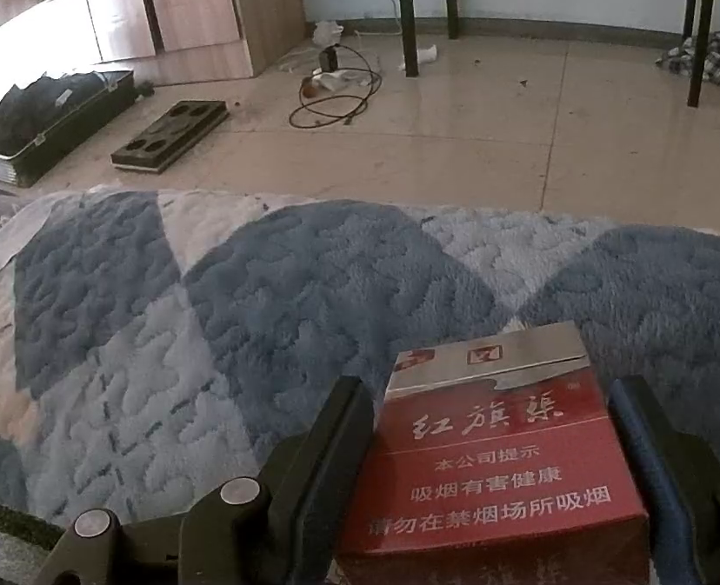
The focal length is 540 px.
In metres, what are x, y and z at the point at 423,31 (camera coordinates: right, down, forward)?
(0.189, -0.909, 1.719)

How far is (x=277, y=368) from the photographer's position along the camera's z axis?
201mm

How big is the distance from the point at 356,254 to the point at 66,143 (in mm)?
1686

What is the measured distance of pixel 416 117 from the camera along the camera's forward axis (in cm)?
129.5

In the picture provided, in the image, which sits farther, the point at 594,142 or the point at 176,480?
the point at 594,142

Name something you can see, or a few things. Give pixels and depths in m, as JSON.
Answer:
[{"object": "blue-and-white quilt", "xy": [657, 282], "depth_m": 0.184}, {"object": "red cigarette pack", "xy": [494, 482], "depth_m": 0.089}]

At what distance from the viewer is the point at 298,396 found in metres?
0.191

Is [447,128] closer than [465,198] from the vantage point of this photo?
No

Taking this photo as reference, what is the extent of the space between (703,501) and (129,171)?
58.69 inches

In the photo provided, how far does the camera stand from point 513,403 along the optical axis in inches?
4.39

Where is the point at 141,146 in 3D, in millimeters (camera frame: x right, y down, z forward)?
(-616, -375, 1353)

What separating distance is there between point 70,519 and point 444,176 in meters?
1.023

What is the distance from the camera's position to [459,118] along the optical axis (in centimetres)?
125.9

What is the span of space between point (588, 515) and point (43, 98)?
2029 mm

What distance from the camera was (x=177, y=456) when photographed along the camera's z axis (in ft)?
0.603

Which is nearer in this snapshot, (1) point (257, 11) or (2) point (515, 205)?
(2) point (515, 205)

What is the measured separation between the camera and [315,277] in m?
0.227

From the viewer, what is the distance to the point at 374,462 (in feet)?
0.341
